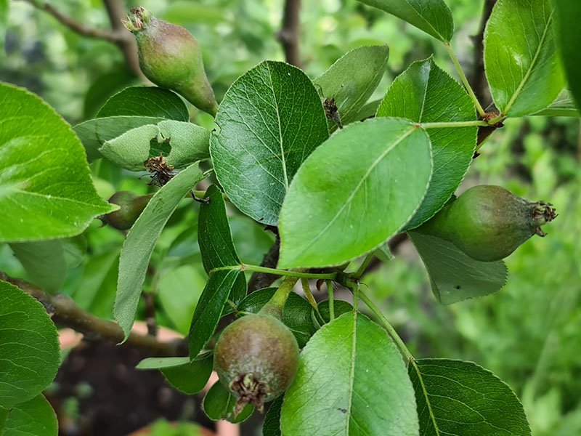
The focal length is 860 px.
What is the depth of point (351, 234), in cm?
23.6
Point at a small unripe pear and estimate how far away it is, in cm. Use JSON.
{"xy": [489, 222], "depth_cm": 25.6}
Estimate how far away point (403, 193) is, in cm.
23.9
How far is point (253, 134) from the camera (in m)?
0.276
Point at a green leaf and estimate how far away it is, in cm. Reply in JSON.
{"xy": [147, 244], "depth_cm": 26.9}
